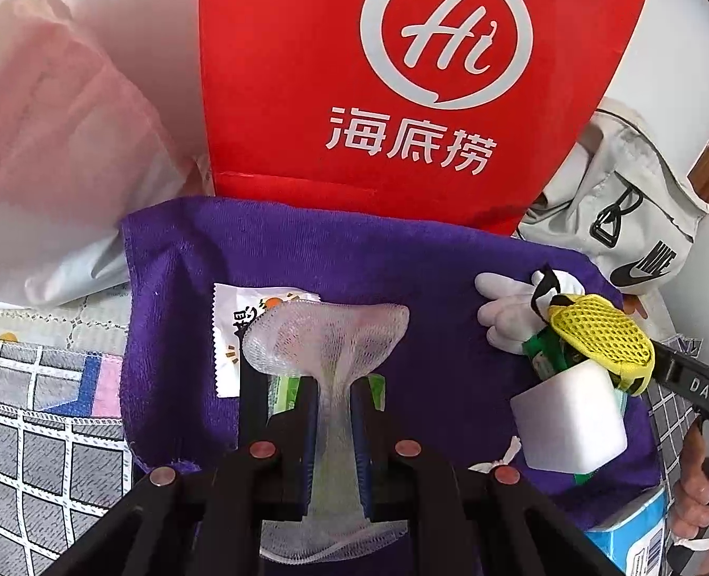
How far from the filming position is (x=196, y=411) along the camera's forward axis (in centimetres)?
13.2

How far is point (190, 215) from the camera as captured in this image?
0.161 m

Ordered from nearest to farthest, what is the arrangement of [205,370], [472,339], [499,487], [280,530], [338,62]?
[499,487] < [280,530] < [338,62] < [205,370] < [472,339]

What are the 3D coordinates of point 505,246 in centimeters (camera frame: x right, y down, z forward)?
(11.1, -3.1, 22.0)

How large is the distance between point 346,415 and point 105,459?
13.1 cm

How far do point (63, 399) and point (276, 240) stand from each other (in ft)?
0.532

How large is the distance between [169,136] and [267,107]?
69mm

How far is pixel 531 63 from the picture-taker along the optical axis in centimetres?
11.7

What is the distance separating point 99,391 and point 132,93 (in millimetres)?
164

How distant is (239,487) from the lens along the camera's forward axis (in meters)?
0.058

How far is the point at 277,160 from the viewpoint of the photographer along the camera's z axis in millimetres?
167

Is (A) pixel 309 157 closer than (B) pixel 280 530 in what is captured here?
No

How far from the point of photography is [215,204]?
172 millimetres

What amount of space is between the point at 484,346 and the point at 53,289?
0.269m

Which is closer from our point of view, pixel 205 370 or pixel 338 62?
pixel 338 62

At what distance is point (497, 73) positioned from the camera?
124 millimetres

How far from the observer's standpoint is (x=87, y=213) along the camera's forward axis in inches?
4.49

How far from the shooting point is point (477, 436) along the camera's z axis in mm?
167

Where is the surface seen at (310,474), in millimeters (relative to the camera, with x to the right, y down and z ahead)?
(-11, 47, 72)

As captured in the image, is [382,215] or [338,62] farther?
[382,215]

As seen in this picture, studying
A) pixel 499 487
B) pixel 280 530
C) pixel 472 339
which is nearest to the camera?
pixel 499 487

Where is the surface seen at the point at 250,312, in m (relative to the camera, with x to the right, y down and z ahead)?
(-0.057, 0.013, 0.172)

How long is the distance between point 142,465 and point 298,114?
0.568 feet
